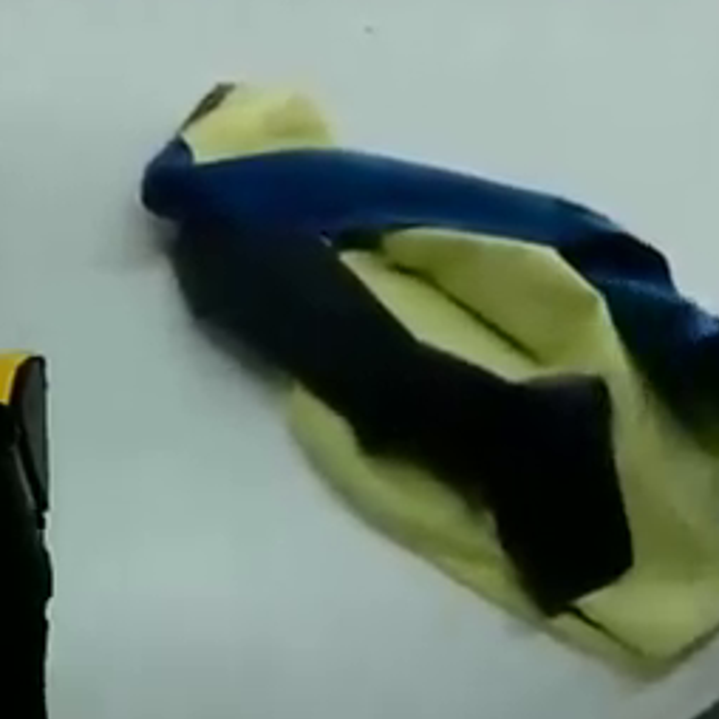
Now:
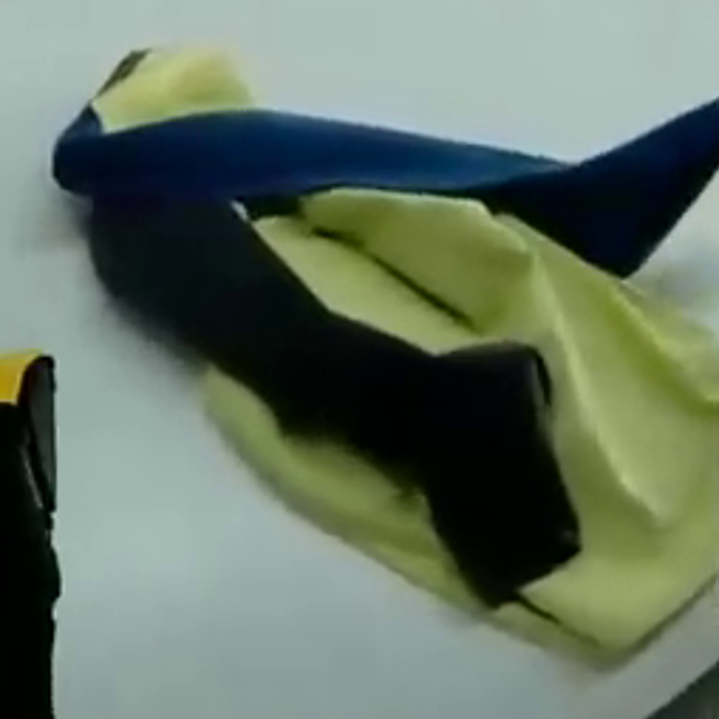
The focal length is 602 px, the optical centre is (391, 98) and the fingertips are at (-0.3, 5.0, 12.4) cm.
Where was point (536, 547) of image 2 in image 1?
[592, 563]
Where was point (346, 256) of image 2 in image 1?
[423, 290]
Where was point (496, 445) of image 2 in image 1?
[562, 469]
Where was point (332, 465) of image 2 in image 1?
[406, 482]
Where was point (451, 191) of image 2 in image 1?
[523, 236]
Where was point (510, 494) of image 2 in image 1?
[572, 514]
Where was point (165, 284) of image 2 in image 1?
[251, 308]
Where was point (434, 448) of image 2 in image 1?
[503, 469]
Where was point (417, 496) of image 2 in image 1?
[485, 513]
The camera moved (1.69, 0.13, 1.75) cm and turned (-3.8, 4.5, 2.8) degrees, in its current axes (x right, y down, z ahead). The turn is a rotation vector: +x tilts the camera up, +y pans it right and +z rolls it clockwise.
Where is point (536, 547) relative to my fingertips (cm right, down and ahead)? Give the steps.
In image 1: (592, 563)
Lens distortion: too large to triangulate
Estimated depth ≈ 14.3 cm
Right of the camera ≈ 4.5 cm
Down from the camera ≈ 13.8 cm
Offset = (right, down, depth) - fingertips = (4.5, 13.8, 14.3) - (-0.3, 5.0, 12.4) = (4.8, 8.8, 1.9) cm
Is that point where the fingertips would close? no
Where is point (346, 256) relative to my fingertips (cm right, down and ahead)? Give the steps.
In image 1: (423, 290)
Lens distortion: too large to triangulate
Estimated depth ≈ 26.5 cm
Right of the camera = (x - centre x) * depth / focal length = (346 - 391) * 26.5 / 602 = -2.0 cm
Down from the camera = (y - centre y) * depth / focal length = (256 - 98) * 26.5 / 602 = 7.0 cm
Offset = (right, down, depth) - fingertips = (-2.0, 7.0, 26.5) - (-0.3, 5.0, 12.4) = (-1.7, 2.0, 14.1) cm
Is that point where the fingertips would close? no
